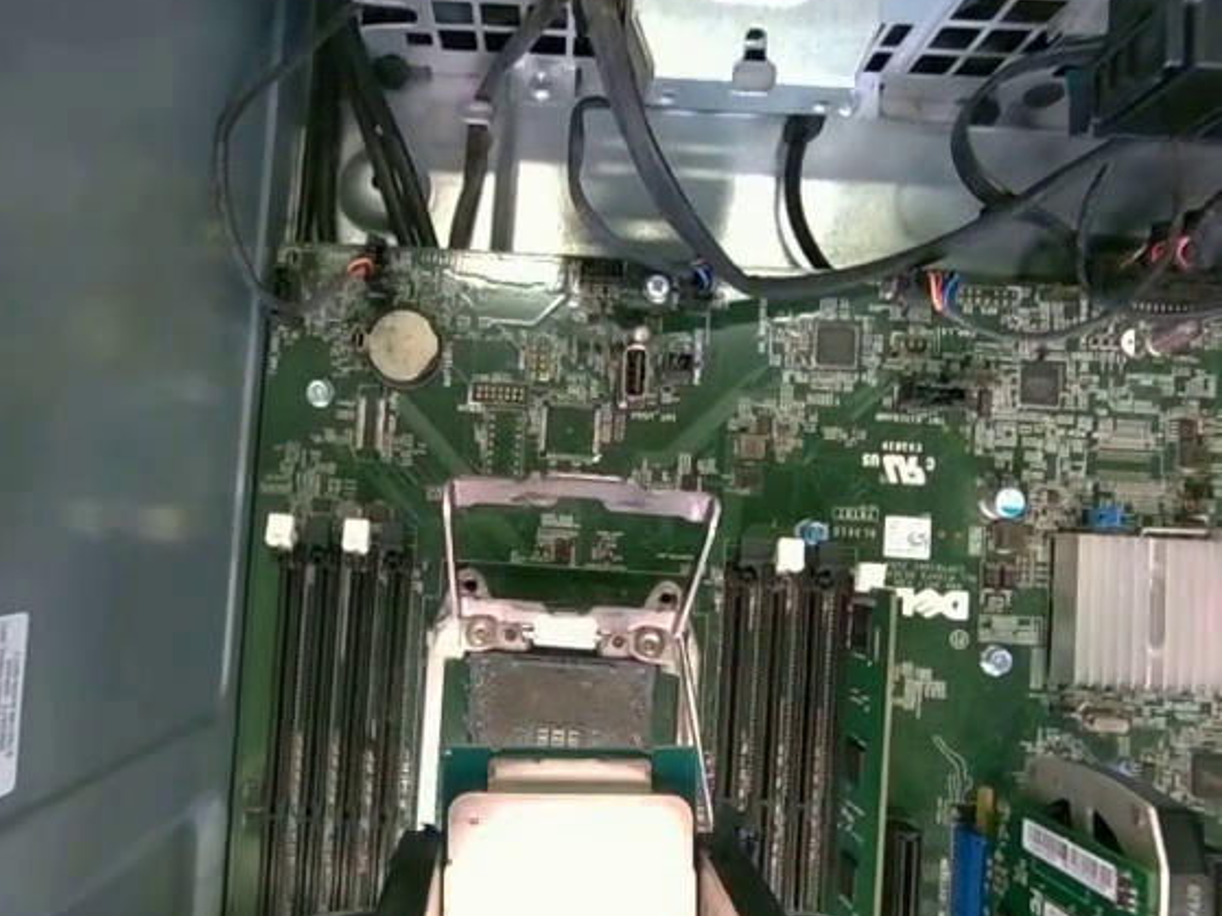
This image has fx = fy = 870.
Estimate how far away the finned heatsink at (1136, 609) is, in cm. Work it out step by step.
True span ≈ 4.1 cm
Edge pixels: (1135, 688), (1138, 535)
Span in pixels = √((1138 − 1135)² + (688 − 535)²) = 153 px
Distance from the camera = focal length × true span ÷ span in pixels = 870 × 4.1 ÷ 153 = 23.3 cm
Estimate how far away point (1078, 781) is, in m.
0.199
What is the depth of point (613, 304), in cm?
25.0
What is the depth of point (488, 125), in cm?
26.6
